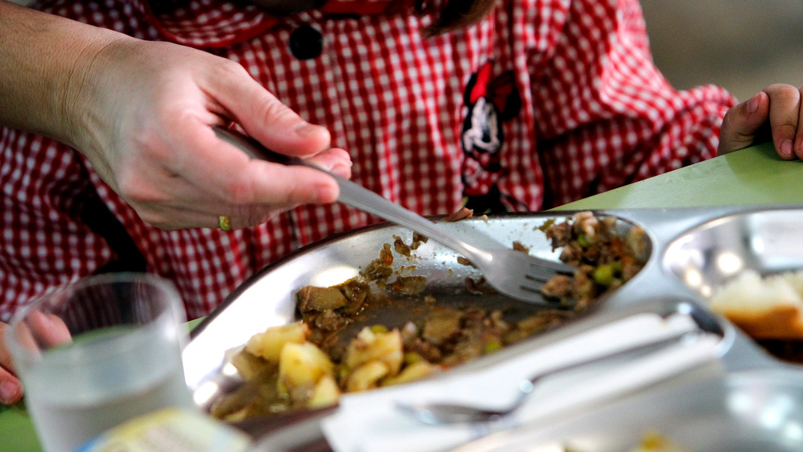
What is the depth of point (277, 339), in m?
0.676
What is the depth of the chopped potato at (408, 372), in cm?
64.9
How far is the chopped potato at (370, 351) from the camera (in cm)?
66.4
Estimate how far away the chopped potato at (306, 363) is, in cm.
66.0
